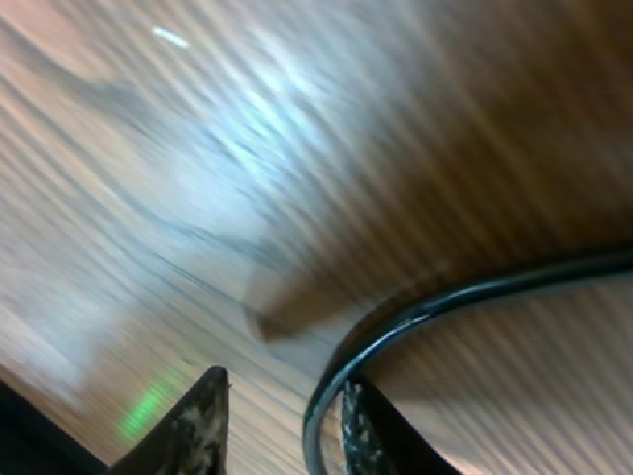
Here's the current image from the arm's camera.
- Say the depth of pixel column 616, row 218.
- I'd say 0.057 m.
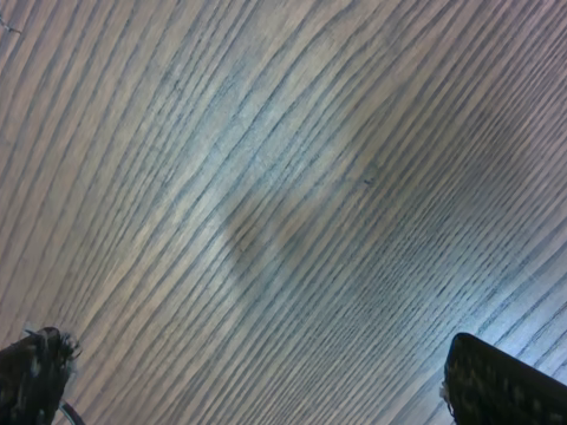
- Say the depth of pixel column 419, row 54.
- I'd say 0.177 m.
